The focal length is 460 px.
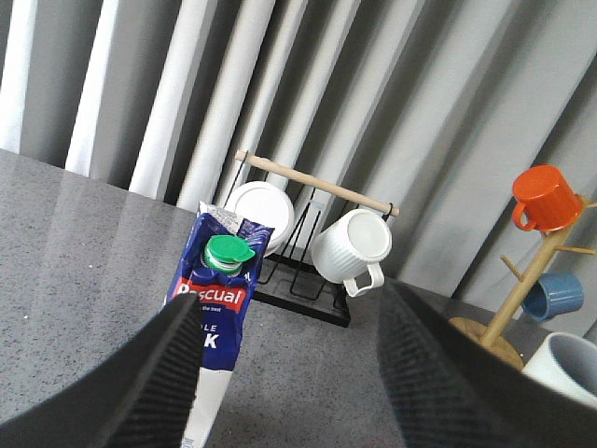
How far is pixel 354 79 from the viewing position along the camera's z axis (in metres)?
0.750

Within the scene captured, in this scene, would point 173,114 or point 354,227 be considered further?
point 173,114

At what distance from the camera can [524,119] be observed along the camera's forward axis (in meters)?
0.775

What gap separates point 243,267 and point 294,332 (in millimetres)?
297

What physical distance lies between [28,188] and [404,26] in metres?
0.603

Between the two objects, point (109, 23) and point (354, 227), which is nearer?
point (354, 227)

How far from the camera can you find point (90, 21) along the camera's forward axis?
28.22 inches

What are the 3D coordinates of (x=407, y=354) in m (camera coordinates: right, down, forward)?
(0.022, 0.030, 0.093)

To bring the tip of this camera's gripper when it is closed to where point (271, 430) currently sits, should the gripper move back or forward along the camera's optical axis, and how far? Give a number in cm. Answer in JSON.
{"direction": "forward", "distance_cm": 33.6}

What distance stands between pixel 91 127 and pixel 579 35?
78.1 cm

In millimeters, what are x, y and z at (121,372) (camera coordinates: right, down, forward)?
(-29, 28, 77)

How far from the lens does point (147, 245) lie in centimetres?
65.5

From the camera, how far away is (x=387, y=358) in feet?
0.356

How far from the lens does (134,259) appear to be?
24.12 inches

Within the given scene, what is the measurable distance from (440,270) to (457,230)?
0.291ft

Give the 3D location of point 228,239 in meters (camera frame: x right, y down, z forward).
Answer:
(-0.052, 0.026, 0.342)

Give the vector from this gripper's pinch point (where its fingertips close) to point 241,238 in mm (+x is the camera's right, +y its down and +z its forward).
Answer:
(-44, -7, 242)

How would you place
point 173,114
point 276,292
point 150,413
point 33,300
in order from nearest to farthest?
point 150,413
point 33,300
point 276,292
point 173,114

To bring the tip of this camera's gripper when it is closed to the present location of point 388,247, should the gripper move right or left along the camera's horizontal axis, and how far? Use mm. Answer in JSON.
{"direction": "right", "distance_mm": 119}

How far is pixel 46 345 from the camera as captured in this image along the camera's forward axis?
438 millimetres

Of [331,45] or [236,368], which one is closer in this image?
[236,368]

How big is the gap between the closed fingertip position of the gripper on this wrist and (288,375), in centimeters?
44.5

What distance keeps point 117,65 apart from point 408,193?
0.525 m

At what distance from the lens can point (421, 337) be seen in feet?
0.284

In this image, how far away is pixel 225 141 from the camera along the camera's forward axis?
759mm

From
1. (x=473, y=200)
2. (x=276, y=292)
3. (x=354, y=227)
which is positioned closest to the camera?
(x=354, y=227)
